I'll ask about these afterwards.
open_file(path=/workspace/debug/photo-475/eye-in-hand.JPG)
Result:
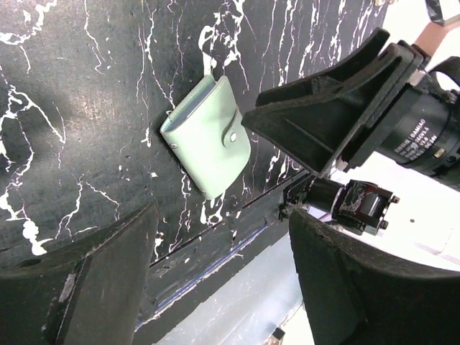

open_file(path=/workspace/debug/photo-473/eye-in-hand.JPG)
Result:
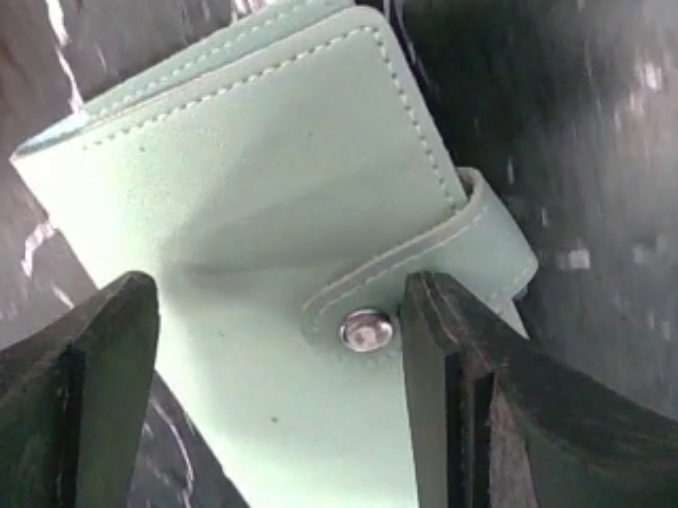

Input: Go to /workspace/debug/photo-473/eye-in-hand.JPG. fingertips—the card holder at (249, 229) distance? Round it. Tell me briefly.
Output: About 1 cm from the card holder at (249, 229).
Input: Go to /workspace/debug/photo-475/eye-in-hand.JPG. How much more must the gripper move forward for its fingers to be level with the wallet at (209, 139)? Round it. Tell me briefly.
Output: 11 cm along the approach axis.
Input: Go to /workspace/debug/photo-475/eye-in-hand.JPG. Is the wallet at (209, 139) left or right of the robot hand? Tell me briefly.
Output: left
